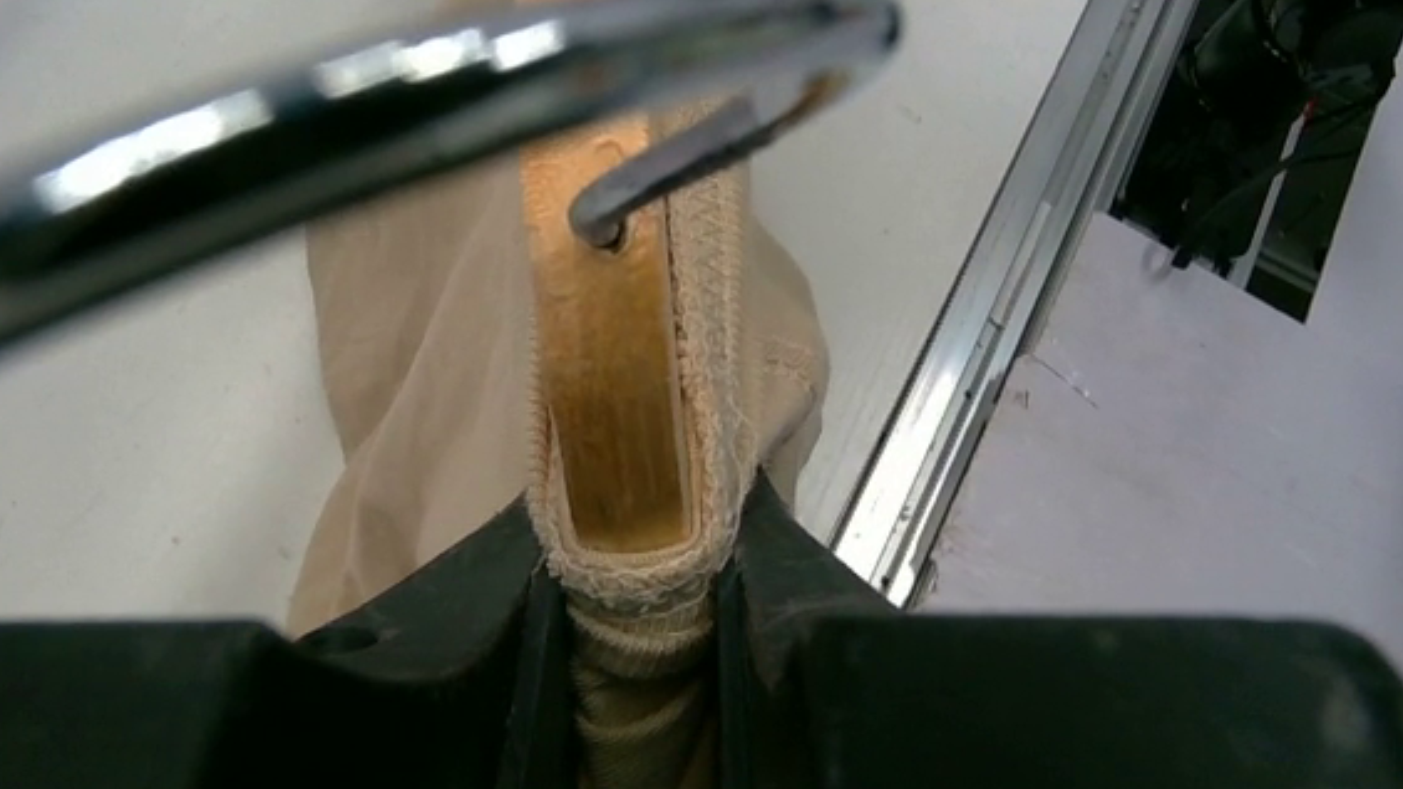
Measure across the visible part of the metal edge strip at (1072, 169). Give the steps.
Real size ≈ 5.1 cm
Edges: (1021, 146), (1111, 188)
Size in pixels = √((1111 − 1021)² + (188 − 146)²) = 99 px
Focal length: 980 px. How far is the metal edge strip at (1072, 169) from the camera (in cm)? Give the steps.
Depth = focal length × real size ÷ size in pixels = 980 × 5.1 ÷ 99 = 50.5 cm
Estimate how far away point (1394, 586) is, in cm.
45.9
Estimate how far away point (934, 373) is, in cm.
46.7
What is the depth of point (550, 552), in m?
0.096
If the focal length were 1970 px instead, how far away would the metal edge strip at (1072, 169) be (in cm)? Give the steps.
Depth = focal length × real size ÷ size in pixels = 1970 × 5.1 ÷ 99 = 101.5 cm
